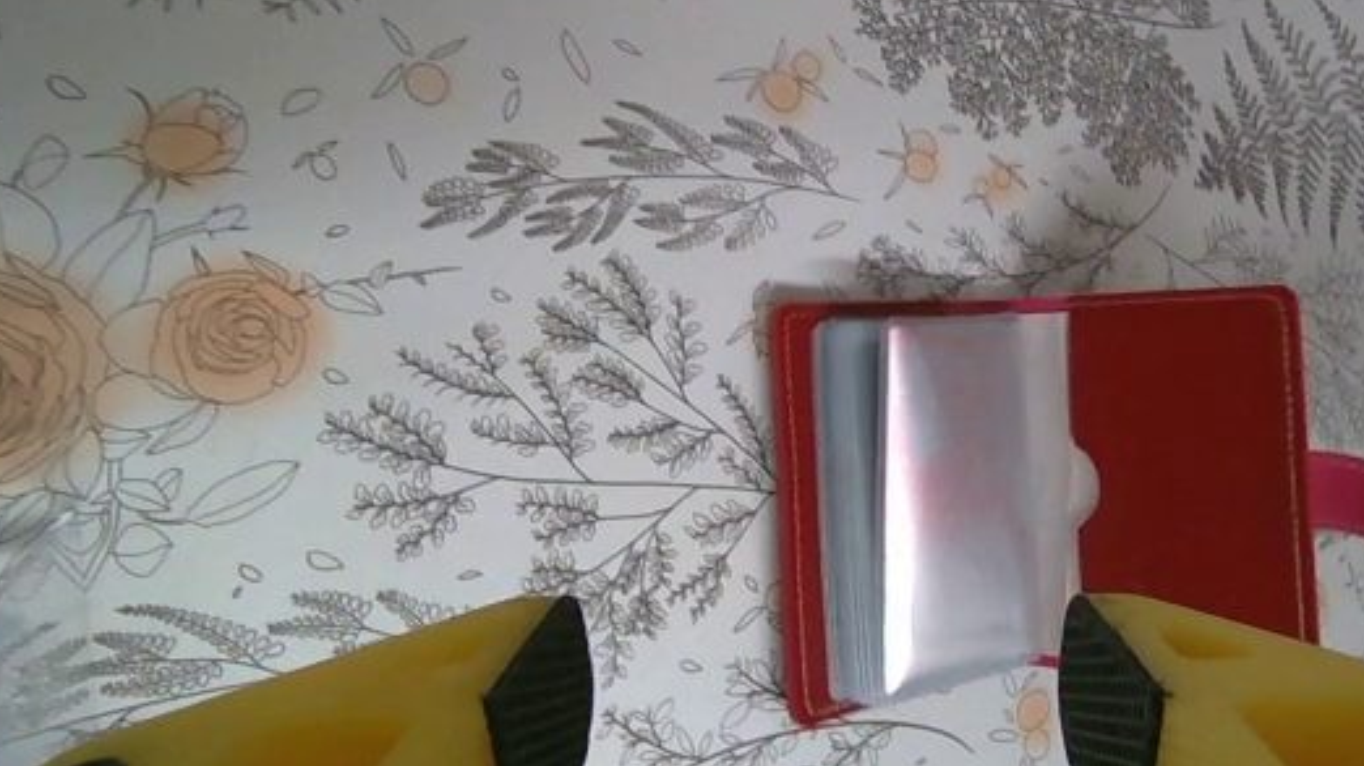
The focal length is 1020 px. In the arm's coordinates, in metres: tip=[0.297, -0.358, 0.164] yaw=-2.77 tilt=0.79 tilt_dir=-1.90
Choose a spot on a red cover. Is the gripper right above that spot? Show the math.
Red cover: pixel (1190, 416)
Where the gripper would land: (448, 510)
Offset right in the picture ≈ 0.183 m
Offset up in the picture ≈ 0.016 m
Picture right, in the arm's axes = (cos(yaw), sin(yaw)) = (cos(-2.77), sin(-2.77)) = (-0.932, -0.363)
Picture up, in the arm's axes = (-sin(yaw), cos(yaw)) = (0.363, -0.932)
Move = offset right × picture right + offset up × picture up = 0.183 × (-0.932, -0.363) + 0.016 × (0.363, -0.932) = (-0.165, -0.081) m
New position = tip + move = (0.297, -0.358) + (-0.165, -0.081) = (0.132, -0.439) m
Length of the move = √((-0.165)² + (-0.081)²) = 0.184 m
Lined up (within 0.02 m)? 0.184 ≥ 0.02, so no
